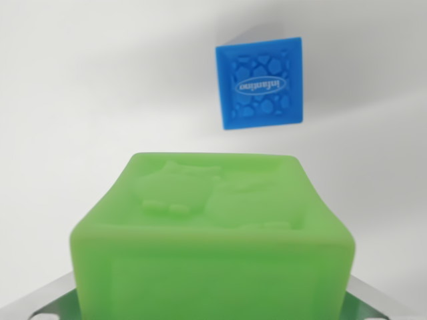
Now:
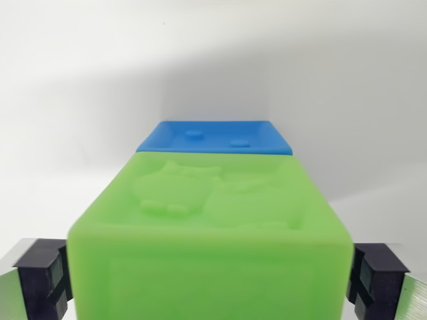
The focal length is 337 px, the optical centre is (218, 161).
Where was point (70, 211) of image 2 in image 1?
[160, 116]
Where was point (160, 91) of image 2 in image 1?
[215, 28]
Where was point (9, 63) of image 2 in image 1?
[122, 19]
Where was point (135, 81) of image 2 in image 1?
[199, 23]
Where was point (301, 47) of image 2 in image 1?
out of view
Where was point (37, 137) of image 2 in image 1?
[139, 67]
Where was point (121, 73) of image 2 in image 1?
[190, 19]
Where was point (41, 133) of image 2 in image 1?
[141, 64]
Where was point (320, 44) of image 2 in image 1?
out of view
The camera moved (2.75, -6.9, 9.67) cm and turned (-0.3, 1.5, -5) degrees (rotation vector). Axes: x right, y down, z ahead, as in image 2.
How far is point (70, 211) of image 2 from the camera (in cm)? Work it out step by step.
Same point in image 1: (160, 116)
Lens distortion: small
Without the rotation = (160, 116) rotated by (0.3, -1.5, 5) degrees = (155, 109)
Disparity in y = 109 − 211 = -102 px
Pixels from centre = 109 − 161 = -52 px
Depth = (focal length × move down − pixels from centre × move ahead) / disparity = (337 × (-6.9) − (-52) × 9.67) / (-102) = (-2325.3 − (-502.84)) / (-102) = -1822.46 / (-102) = 17.9 cm
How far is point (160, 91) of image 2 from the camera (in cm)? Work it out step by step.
Same point in image 1: (215, 28)
Lens distortion: small
Without the rotation = (215, 28) rotated by (0.3, -1.5, 5) degrees = (218, 26)
Disparity in y = 26 − 91 = -65 px
Pixels from centre = 26 − 161 = -135 px
Depth = (focal length × move down − pixels from centre × move ahead) / disparity = (337 × (-6.9) − (-135) × 9.67) / (-65) = (-2325.3 − (-1305.45)) / (-65) = -1019.85 / (-65) = 15.7 cm
